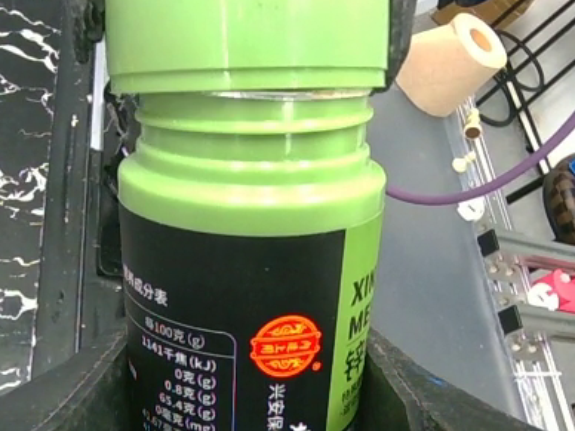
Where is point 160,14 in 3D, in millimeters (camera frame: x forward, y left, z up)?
(83, 18, 28)

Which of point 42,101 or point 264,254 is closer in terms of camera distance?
point 264,254

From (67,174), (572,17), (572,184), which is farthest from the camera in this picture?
(572,17)

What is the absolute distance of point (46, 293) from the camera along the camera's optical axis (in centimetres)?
45.6

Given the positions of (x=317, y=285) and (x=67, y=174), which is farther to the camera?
(x=67, y=174)

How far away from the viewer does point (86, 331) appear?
459 mm

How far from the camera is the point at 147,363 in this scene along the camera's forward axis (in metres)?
0.10

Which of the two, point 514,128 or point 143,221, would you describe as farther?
point 514,128

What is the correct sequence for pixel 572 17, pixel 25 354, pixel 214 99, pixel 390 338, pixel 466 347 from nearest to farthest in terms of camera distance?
pixel 214 99 < pixel 25 354 < pixel 390 338 < pixel 466 347 < pixel 572 17

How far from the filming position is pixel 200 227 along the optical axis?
88mm

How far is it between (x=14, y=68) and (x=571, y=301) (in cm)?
73.7

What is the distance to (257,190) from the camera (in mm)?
88

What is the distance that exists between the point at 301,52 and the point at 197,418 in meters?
0.06

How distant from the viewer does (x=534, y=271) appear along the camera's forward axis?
0.82 m

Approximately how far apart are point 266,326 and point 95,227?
450 mm

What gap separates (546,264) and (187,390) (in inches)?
31.82

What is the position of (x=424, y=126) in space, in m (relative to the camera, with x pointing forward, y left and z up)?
(0.852, -0.194, 0.125)

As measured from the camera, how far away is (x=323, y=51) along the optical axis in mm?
85

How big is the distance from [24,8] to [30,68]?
0.08 m

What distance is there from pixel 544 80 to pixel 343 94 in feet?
9.16

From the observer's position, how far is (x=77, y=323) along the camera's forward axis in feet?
1.51

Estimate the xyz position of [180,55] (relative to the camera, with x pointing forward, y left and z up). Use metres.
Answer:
(0.083, 0.015, 0.022)

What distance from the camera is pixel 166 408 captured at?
102mm
